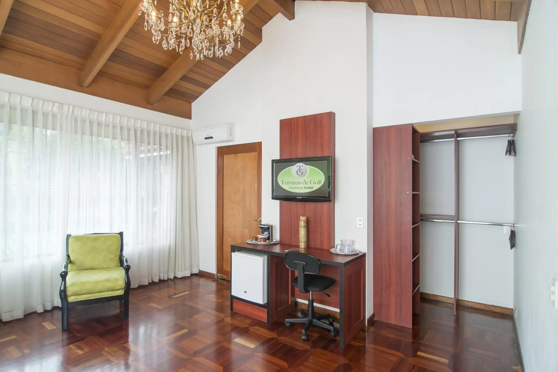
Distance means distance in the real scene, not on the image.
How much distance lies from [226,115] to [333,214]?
8.60ft

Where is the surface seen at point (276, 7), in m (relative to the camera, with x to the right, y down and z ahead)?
(-0.03, -2.20, 3.72)

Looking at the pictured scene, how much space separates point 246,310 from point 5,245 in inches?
112

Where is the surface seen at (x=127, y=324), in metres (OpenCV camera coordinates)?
(-1.70, 1.56, 3.40)

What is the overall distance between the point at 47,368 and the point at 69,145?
2.59 m

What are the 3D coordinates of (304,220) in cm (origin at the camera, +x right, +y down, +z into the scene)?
(32, 42, 368)

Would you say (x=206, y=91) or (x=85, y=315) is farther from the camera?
(x=206, y=91)

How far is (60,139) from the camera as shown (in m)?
3.85

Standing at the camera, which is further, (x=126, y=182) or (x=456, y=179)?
(x=126, y=182)

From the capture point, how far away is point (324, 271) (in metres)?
3.59

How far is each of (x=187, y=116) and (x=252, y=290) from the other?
3418 millimetres

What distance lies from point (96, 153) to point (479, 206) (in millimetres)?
5138

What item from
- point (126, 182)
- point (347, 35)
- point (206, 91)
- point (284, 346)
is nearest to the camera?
point (284, 346)

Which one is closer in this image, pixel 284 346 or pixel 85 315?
pixel 284 346

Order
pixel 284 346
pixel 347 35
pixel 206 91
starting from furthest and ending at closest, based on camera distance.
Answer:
pixel 206 91 → pixel 347 35 → pixel 284 346

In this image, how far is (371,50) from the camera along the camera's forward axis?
142 inches

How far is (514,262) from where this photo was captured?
3.45 metres

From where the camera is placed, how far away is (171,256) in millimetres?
5066

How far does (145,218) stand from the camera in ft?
15.5

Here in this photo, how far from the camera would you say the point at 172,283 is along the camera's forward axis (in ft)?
16.0

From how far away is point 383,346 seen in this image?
115 inches

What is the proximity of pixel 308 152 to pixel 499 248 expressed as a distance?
2.62m

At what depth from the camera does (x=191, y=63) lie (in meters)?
4.32
